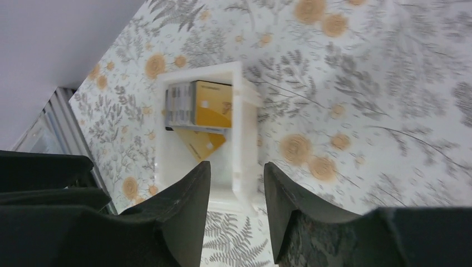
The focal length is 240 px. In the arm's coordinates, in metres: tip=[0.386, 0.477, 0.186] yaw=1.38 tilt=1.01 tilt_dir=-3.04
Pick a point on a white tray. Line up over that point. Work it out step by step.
White tray: pixel (236, 169)
Going straight down, the gripper lands at: (296, 159)
Error right in the picture ~ -0.048 m
Error up in the picture ~ -0.008 m
Picture right, in the arm's axes = (cos(yaw), sin(yaw)) = (cos(1.38), sin(1.38)) = (0.190, 0.982)
Picture up, in the arm's axes = (-sin(yaw), cos(yaw)) = (-0.982, 0.190)
Move = error right * picture right + error up * picture up = -0.048 * (0.190, 0.982) + (-0.008) * (-0.982, 0.190) = (-0.001, -0.049) m
Goal = tip + move = (0.386, 0.477) + (-0.001, -0.049) = (0.385, 0.428) m
Length of the move = sqrt((-0.001)**2 + (-0.049)**2) = 0.049 m
Lined up to begin with (within 0.02 m)? 0.049 >= 0.02, so no
